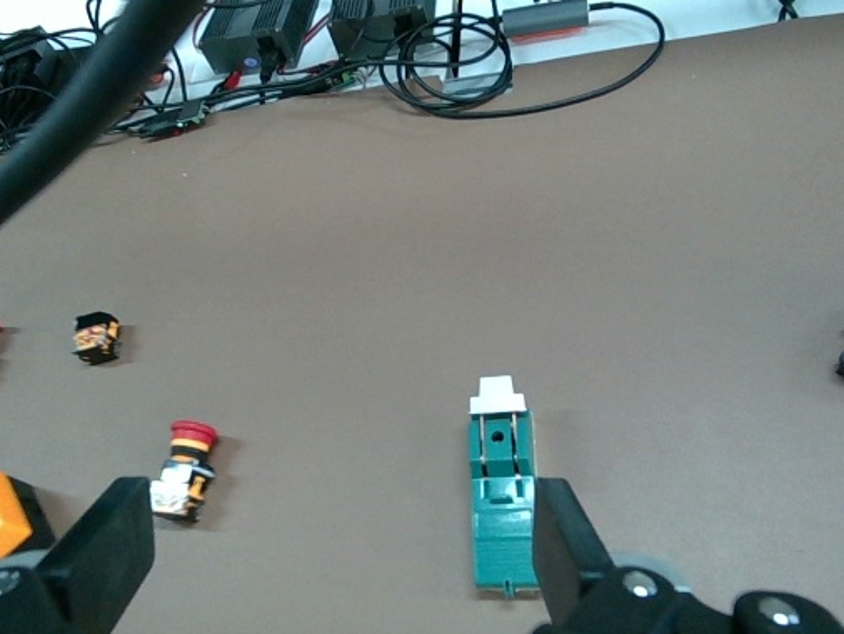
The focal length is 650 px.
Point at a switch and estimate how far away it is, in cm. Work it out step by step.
Location: (501, 513)
Endpoints: (500, 377), (506, 596)
Size in the image = sqrt((506 - 500)^2 + (596 - 377)^2) = 219 px
True size ≈ 14.2 cm
Distance from the camera = focal length * true size / size in the image = 650 * 14.2 / 219 = 42.1 cm
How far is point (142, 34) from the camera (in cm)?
8.5
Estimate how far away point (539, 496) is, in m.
0.14
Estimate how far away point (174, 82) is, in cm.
86.6
